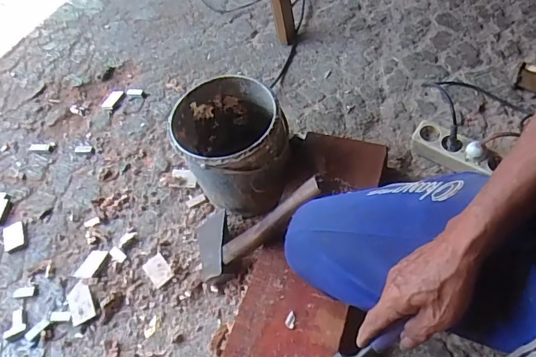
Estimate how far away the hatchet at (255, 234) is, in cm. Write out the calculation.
Edges: (201, 276), (319, 177)
Physical size ≈ 24.8 cm
Size in pixels = √((319 − 201)² + (276 − 177)²) = 154 px
Focal length ≈ 440 px
Distance from the camera = focal length × physical size / size in pixels = 440 × 24.8 / 154 = 70.9 cm
